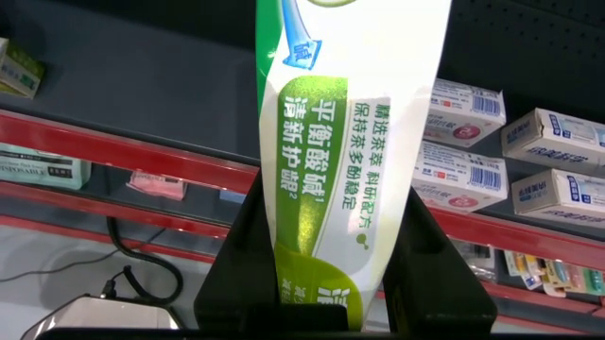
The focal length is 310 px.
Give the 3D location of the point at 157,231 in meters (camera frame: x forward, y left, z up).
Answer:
(1.101, 0.511, -0.218)

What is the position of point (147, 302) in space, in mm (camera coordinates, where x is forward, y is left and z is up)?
(984, 488, -423)

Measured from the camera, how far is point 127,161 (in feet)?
1.049

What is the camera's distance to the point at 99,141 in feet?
0.972

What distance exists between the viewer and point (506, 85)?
41.6 centimetres

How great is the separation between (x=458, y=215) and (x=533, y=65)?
258 mm

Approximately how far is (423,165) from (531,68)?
0.279 m

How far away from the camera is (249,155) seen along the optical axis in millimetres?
297

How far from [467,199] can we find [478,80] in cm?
19.4

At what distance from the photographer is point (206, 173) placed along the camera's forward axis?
0.326 metres

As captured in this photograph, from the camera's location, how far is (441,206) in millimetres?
341

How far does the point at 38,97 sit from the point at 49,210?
3.230ft

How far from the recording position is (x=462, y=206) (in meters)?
0.331

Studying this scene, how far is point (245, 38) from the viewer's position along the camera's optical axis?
0.343 meters

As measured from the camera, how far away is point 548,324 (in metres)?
1.056

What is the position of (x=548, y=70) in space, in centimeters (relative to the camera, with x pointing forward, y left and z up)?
(42.9, -34.8, 14.1)
